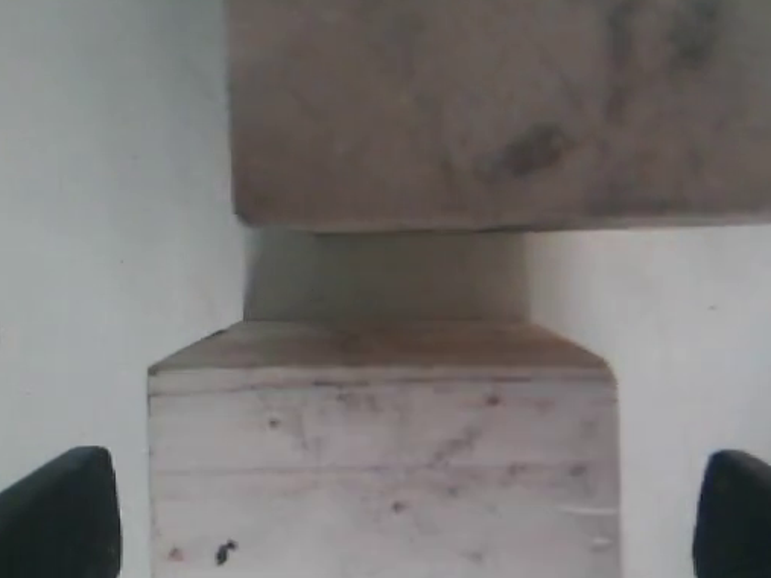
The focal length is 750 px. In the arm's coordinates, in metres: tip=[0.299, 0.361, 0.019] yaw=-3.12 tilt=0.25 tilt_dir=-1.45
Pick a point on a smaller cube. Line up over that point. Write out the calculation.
Smaller cube: at (380, 478)
Spot straight below the gripper: (403, 497)
Gap right in the picture: about -0.002 m
Gap up in the picture: about 0.014 m
Picture right, in the arm's axes = (cos(yaw), sin(yaw)) = (cos(-3.12), sin(-3.12)) = (-1.000, -0.022)
Picture up, in the arm's axes = (-sin(yaw), cos(yaw)) = (0.022, -1.000)
Move = gap right * picture right + gap up * picture up = -0.002 * (-1.000, -0.022) + 0.014 * (0.022, -1.000) = (0.002, -0.014) m
New position = tip + move = (0.299, 0.361) + (0.002, -0.014) = (0.301, 0.347) m
Distance to move = sqrt(0.002^2 + (-0.014)^2) = 0.014 m
Lined up before moving (within 0.02 m)? 0.014 < 0.02, so yes
